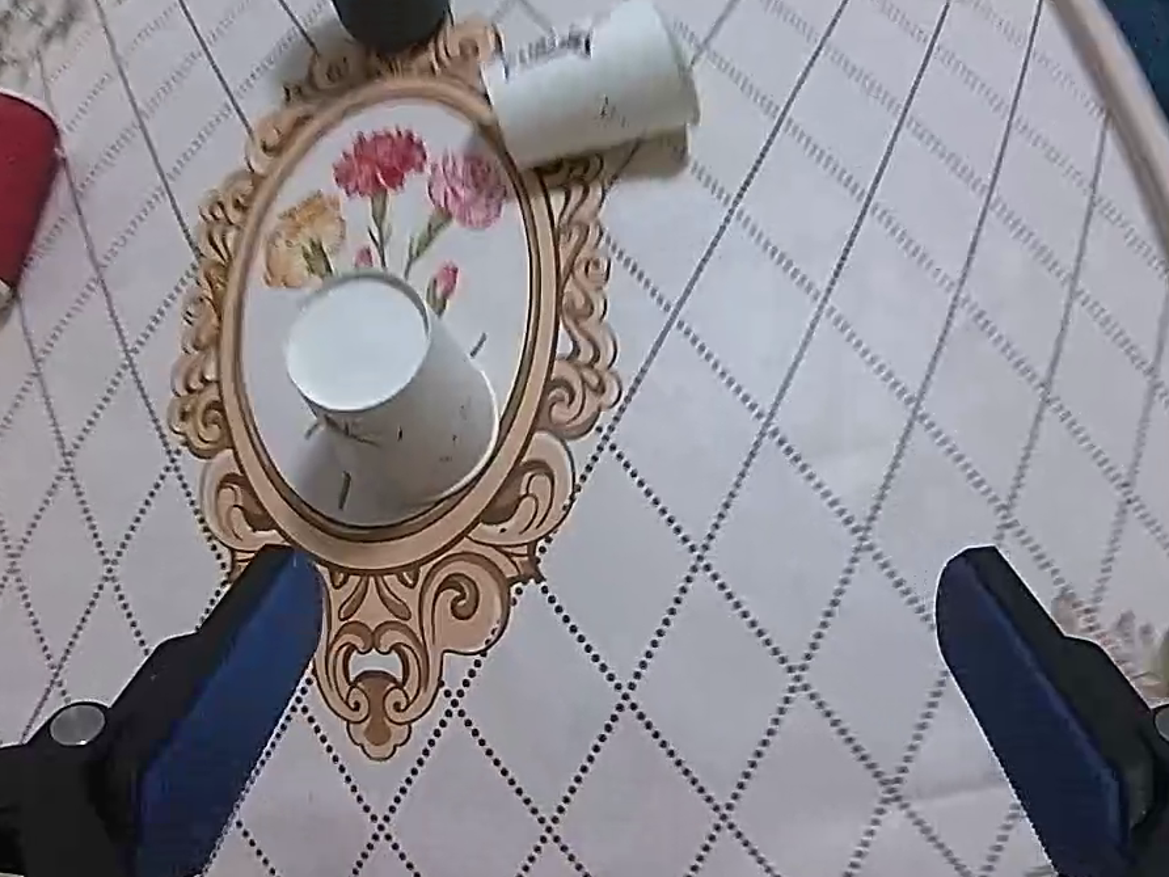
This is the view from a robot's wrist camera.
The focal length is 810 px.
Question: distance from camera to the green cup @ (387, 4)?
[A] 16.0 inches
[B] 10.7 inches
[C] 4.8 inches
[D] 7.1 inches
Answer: [A] 16.0 inches

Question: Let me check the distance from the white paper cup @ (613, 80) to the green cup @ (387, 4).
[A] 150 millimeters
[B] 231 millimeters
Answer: [A] 150 millimeters

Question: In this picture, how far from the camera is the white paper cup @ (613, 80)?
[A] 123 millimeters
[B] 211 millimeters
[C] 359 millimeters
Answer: [C] 359 millimeters

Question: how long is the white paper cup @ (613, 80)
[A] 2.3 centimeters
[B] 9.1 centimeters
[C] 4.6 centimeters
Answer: [B] 9.1 centimeters

